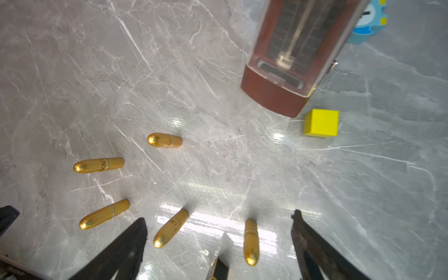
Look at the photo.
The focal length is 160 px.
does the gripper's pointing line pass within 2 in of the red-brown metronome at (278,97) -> No
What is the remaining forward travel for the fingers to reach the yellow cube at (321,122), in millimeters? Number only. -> 118
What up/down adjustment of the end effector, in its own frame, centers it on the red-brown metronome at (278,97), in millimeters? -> 43 up
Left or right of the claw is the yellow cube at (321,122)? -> right
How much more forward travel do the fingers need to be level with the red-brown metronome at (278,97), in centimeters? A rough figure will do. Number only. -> 13
